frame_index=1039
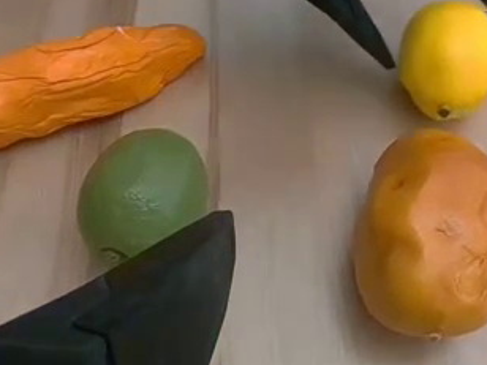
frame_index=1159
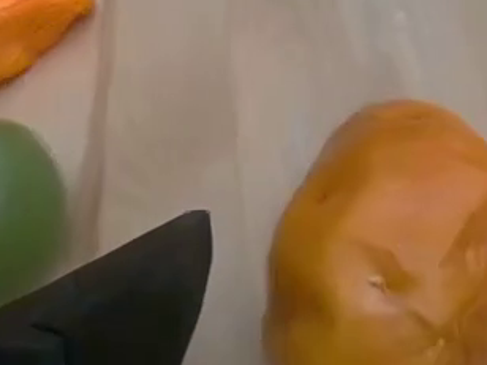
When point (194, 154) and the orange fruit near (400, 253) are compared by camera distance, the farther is point (194, 154).
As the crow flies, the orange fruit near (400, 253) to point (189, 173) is 9.5 cm.
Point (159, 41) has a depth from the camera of 21.0 cm.
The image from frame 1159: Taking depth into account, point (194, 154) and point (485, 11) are 13.3 cm apart.
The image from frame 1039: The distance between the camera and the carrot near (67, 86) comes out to 24.6 cm.
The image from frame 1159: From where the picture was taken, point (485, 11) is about 19.8 cm away.
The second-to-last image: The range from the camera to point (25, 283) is 22.7 cm.
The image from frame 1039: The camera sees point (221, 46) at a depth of 29.3 cm.
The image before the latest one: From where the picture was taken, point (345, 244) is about 23.2 cm away.
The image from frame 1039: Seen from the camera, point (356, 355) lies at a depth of 20.8 cm.
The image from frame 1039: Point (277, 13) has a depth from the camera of 30.6 cm.
